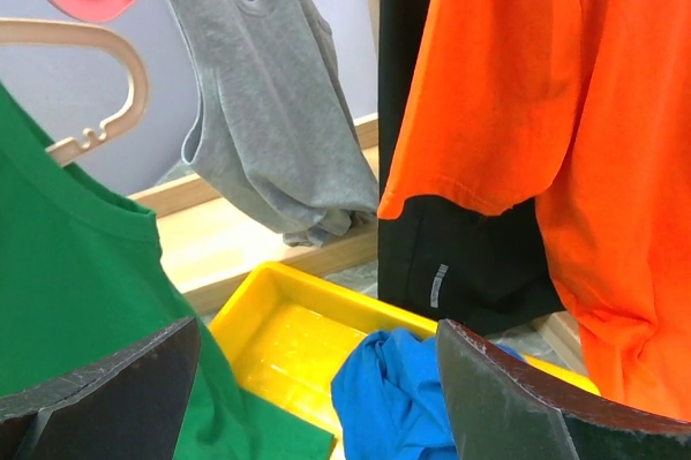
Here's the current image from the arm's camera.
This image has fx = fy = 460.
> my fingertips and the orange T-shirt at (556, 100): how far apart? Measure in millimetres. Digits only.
244
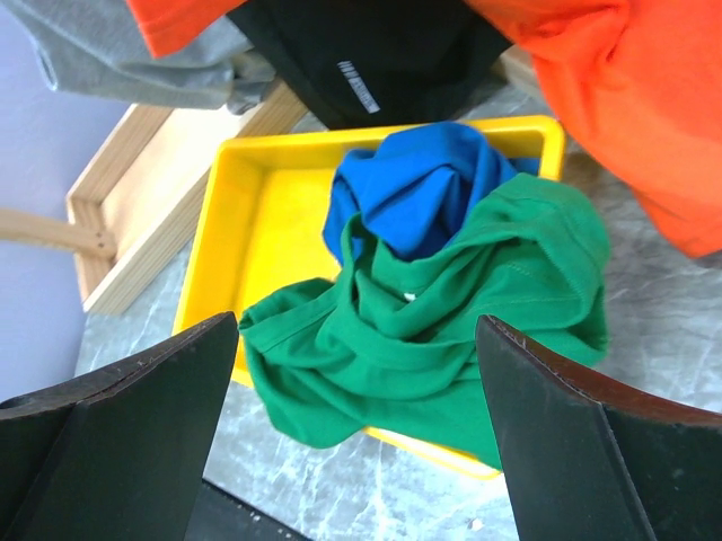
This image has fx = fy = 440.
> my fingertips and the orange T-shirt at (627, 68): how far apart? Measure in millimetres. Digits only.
270
